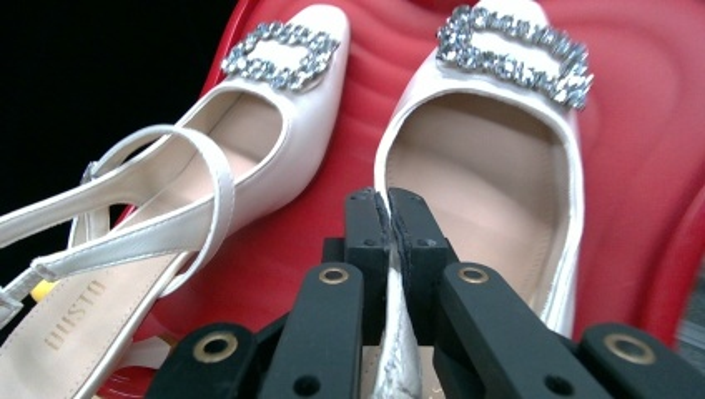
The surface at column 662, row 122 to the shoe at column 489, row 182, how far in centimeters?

7.1 centimeters

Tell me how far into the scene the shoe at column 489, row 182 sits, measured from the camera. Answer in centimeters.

16.1 centimeters

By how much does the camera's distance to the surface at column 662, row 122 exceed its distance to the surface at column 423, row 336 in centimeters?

6.2 centimeters

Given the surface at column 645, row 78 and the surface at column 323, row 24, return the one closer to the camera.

the surface at column 645, row 78

